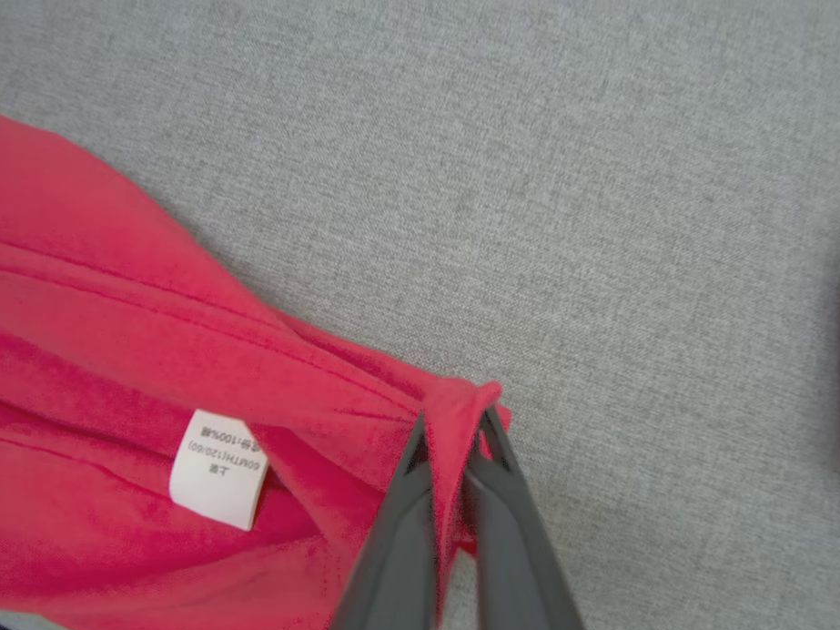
With the gripper opened to 59 mm, will the white label at [221, 461] fit between the fingers? Answer yes or no.
Answer:
Yes.
Estimate how far from the lens the red garment at [64, 329] is.
Answer:
Approx. 119 mm.
